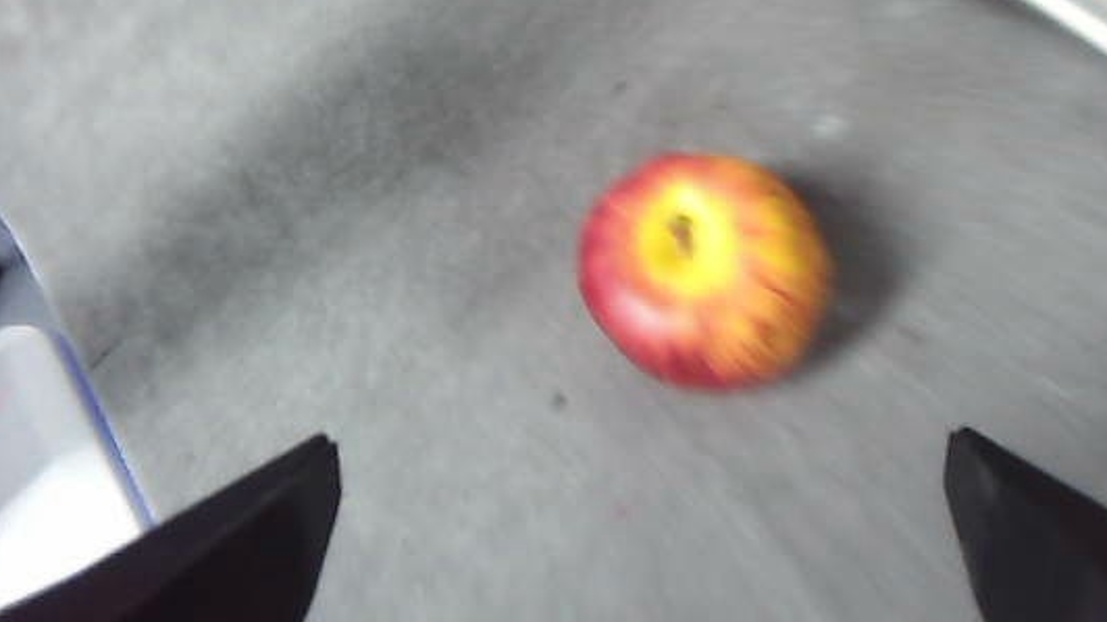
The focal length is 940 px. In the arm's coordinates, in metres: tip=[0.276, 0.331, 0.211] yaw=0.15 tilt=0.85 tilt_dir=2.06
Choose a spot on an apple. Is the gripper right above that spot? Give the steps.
Apple: pixel (704, 269)
Going straight down, the gripper lands at: (859, 570)
Gap right in the image ≈ -0.027 m
Gap up in the image ≈ 0.075 m
Image right, in the arm's axes = (cos(yaw), sin(yaw)) = (cos(0.15), sin(0.15)) = (0.989, 0.149)
Image up, in the arm's axes = (-sin(yaw), cos(yaw)) = (-0.149, 0.989)
Move = gap right × image right + gap up × image up = -0.027 × (0.989, 0.149) + 0.075 × (-0.149, 0.989) = (-0.038, 0.070) m
Target = tip + move = (0.276, 0.331) + (-0.038, 0.070) = (0.238, 0.401) m
Length of the move = √((-0.038)² + 0.070²) = 0.080 m
Lined up (within 0.02 m)? 0.080 ≥ 0.02, so no
